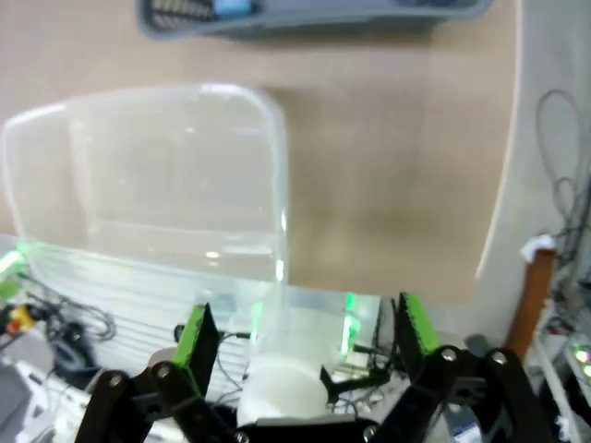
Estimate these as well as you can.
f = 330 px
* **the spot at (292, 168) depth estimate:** 32.5 cm
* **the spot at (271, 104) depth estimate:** 30.2 cm
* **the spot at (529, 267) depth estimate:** 117.3 cm
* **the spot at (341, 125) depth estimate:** 30.0 cm
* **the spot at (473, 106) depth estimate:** 26.8 cm
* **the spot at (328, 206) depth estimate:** 33.4 cm
